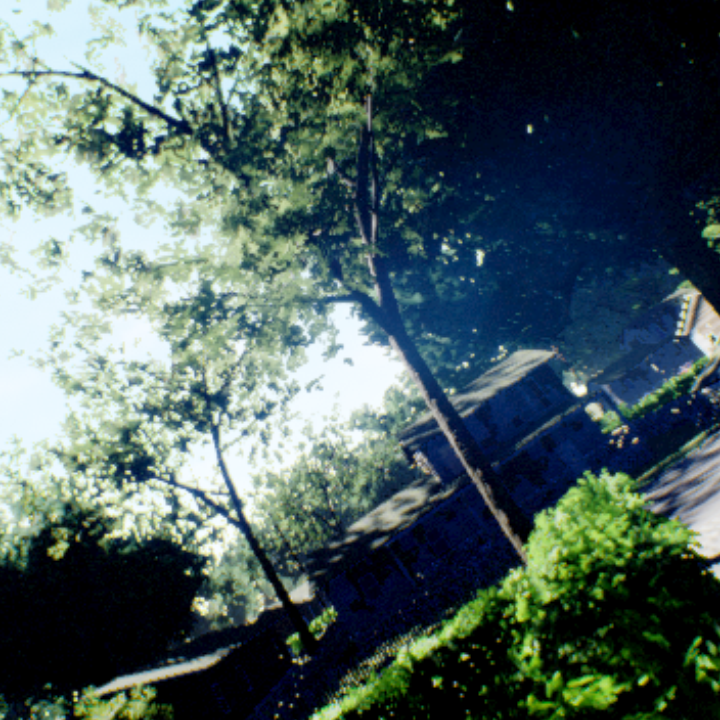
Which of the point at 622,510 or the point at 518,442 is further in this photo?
the point at 518,442

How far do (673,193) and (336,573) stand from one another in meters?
28.8

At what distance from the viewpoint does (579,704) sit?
4144 mm

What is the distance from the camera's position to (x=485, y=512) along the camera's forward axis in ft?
138

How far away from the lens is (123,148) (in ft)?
50.2

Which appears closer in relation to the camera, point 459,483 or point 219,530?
point 459,483

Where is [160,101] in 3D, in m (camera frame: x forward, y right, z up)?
(16.54, -5.25, 6.81)

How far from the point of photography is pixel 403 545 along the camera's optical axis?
4208 centimetres

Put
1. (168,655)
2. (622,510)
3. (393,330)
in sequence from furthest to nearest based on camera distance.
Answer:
(168,655)
(393,330)
(622,510)

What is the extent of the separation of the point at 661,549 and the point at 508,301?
30.1 m

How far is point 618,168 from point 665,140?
552 cm

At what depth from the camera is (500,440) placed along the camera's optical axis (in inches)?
1698

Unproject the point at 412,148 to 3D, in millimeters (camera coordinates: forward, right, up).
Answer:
(33241, 2617, 10995)

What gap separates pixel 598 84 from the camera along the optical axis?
1180 inches

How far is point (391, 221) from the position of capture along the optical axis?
34.4 m

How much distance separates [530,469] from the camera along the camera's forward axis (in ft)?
140

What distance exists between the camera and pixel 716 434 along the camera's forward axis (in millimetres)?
30041

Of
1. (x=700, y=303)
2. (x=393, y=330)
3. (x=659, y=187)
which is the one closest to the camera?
(x=393, y=330)

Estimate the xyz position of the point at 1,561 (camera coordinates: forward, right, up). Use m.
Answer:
(51.66, -28.50, -15.77)

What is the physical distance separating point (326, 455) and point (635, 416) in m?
34.2

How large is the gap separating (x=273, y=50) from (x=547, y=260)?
2480 centimetres

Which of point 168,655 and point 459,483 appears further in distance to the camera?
point 168,655

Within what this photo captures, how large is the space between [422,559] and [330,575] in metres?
5.81
